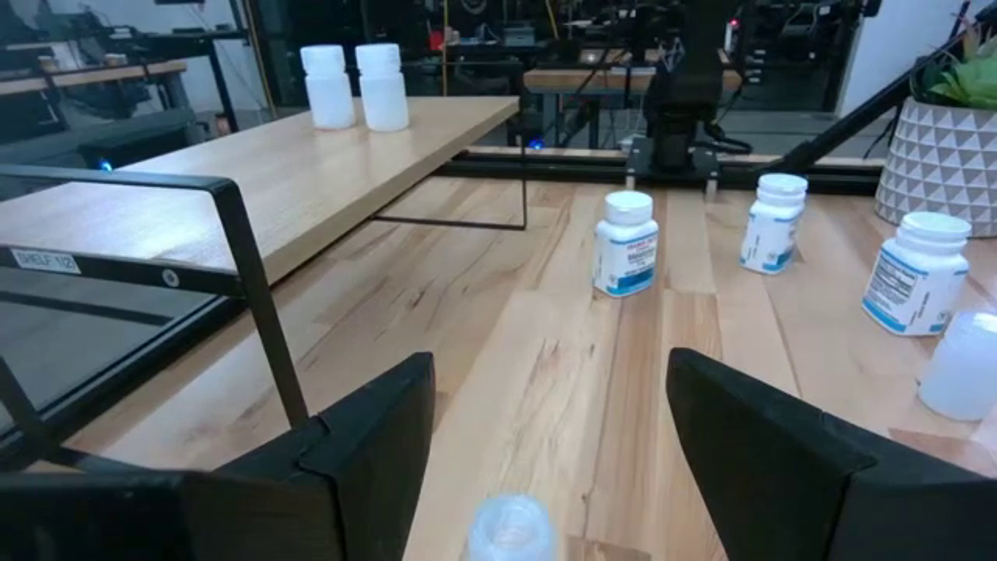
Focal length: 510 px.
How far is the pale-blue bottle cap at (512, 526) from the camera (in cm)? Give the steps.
True size ~ 3.0 cm
Edge pixels: (471, 526), (552, 526)
Size in pixels = 552 - 471 = 81 px
Depth = focal length * true size / size in pixels = 510 * 3.0 / 81 = 18.9 cm
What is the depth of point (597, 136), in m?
2.643
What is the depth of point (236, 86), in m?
3.457
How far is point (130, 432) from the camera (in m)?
0.322
